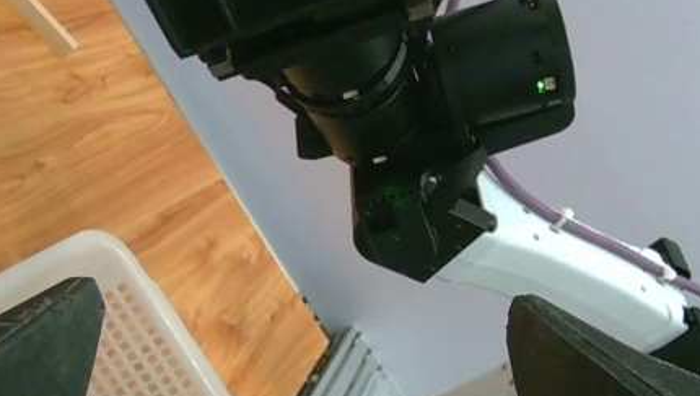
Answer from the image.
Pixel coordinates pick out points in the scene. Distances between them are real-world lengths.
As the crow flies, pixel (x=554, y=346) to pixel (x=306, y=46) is 180mm.
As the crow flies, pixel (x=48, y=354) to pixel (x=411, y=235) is 275mm.
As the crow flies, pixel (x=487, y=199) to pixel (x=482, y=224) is 20mm.
